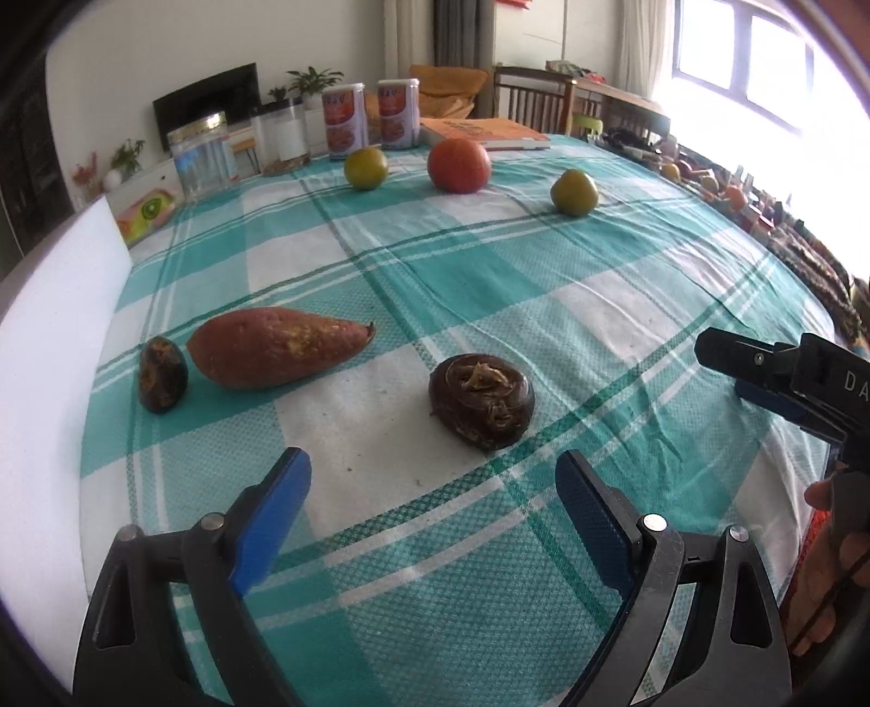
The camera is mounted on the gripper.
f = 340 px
the dark brown round tuber at pixel (482, 401) breadth: 0.046 metres
farther one between the teal checked tablecloth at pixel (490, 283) and the yellow-green fruit at pixel (366, 169): the yellow-green fruit
nearest to cam (the sweet potato|the orange book): the sweet potato
